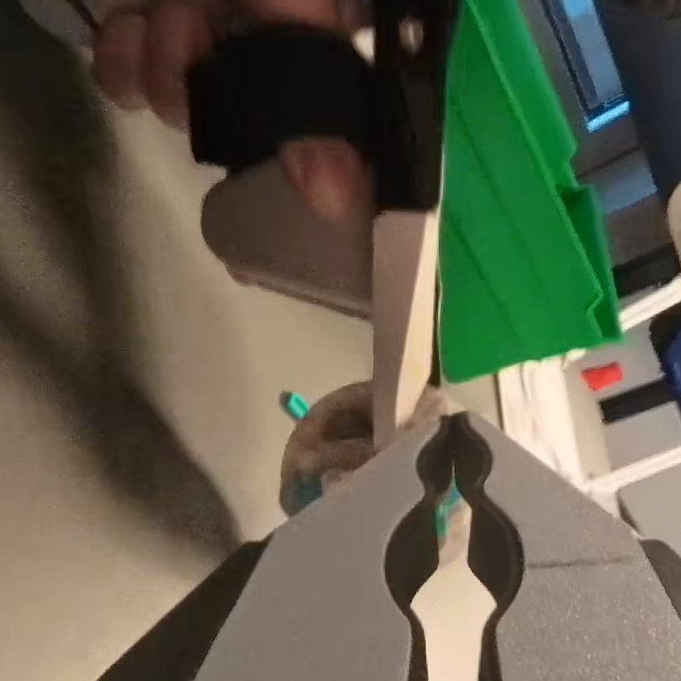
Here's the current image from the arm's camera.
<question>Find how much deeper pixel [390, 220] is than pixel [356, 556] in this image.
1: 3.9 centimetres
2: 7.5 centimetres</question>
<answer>2</answer>
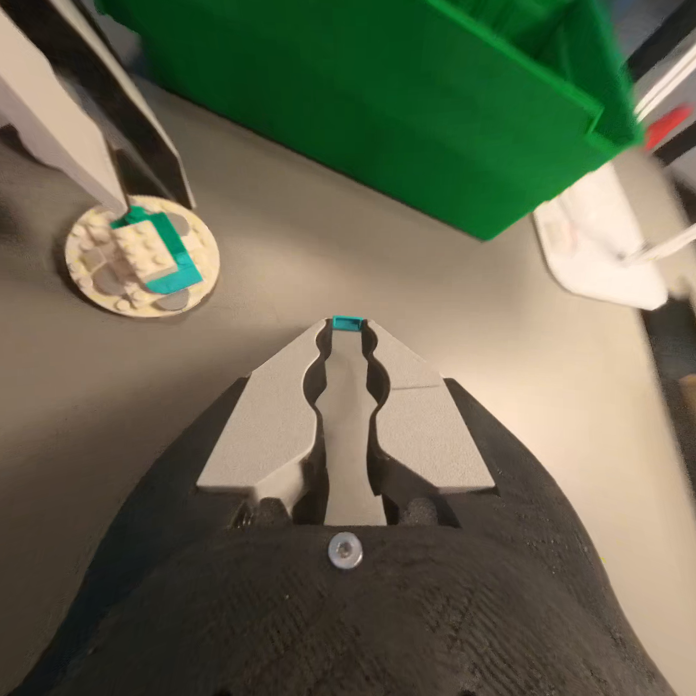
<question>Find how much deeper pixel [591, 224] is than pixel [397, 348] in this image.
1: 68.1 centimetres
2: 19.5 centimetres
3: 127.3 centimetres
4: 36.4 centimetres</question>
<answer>2</answer>
